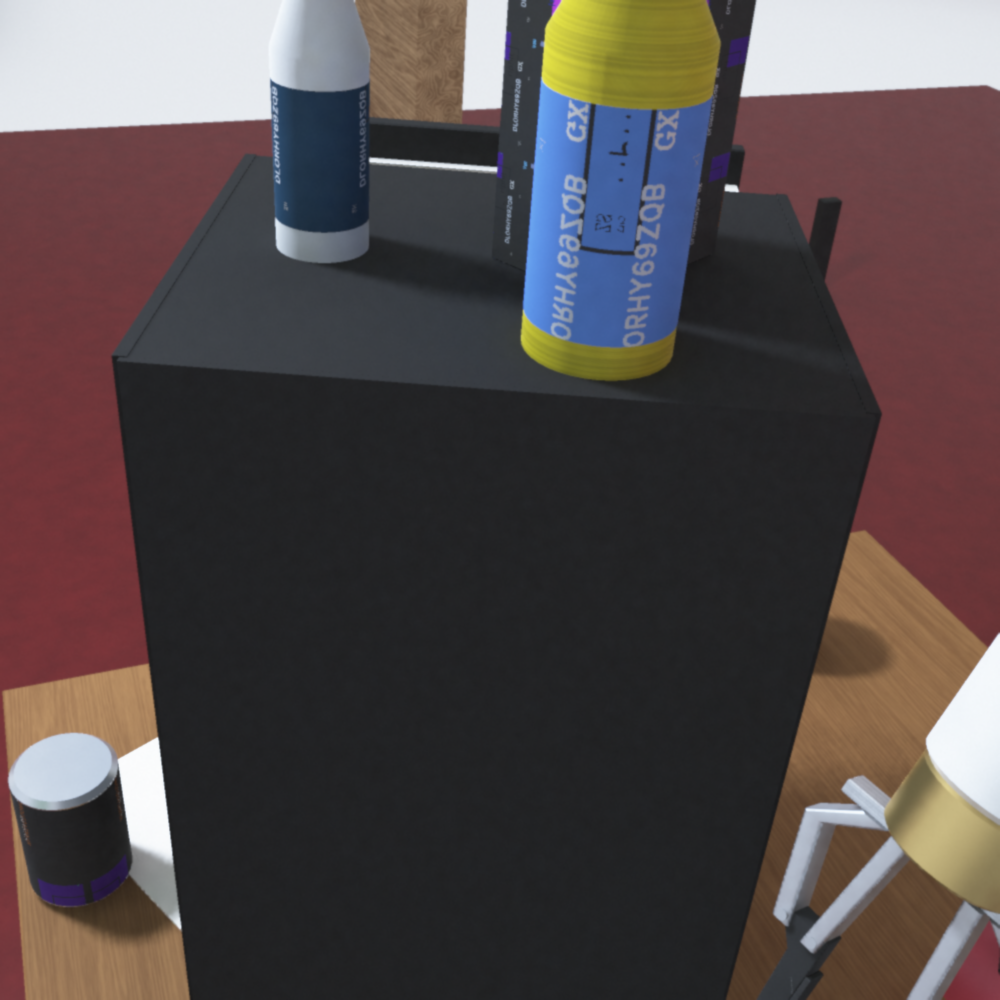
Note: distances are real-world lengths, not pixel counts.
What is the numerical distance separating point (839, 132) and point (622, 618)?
5389mm

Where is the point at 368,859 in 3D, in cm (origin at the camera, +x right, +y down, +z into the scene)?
(-6.9, 18.8, 65.1)

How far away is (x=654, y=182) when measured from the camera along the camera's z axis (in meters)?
0.464

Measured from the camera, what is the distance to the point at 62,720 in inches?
42.31

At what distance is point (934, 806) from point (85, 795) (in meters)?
0.619

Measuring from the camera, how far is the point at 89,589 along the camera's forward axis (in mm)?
2510

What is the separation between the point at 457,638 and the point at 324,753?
100mm

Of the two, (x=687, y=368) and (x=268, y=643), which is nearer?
(x=687, y=368)

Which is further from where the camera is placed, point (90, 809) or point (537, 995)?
point (90, 809)

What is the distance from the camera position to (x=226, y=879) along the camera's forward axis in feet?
2.182

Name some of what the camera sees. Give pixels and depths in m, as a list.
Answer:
- can (71, 819): 0.862 m

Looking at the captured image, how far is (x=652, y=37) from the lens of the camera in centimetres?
43.7

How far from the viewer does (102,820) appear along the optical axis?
2.890ft

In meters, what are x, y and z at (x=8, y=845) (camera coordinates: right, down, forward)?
(-0.774, 0.544, 1.966)

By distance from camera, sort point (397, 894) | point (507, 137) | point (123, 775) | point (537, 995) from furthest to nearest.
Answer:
point (123, 775) → point (537, 995) → point (397, 894) → point (507, 137)

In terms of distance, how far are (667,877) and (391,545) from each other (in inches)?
9.75

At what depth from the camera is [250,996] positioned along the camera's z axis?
0.721 meters

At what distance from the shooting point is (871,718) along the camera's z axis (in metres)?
1.141
